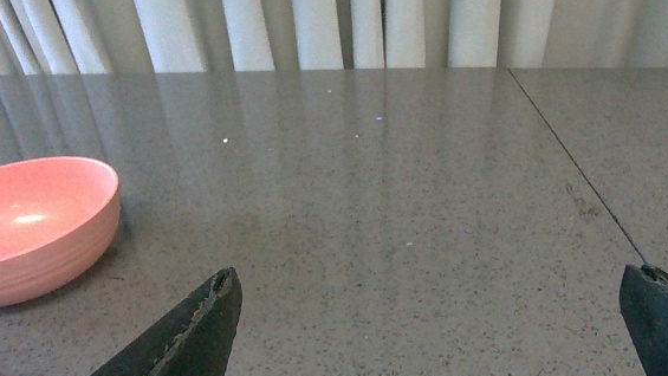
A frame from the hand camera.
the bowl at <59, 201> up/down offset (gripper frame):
down: 13.8 centimeters
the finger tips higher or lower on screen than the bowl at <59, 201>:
lower
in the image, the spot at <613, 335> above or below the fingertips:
below
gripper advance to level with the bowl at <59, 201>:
23.5 centimeters
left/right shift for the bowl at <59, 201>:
left: 26.4 centimeters
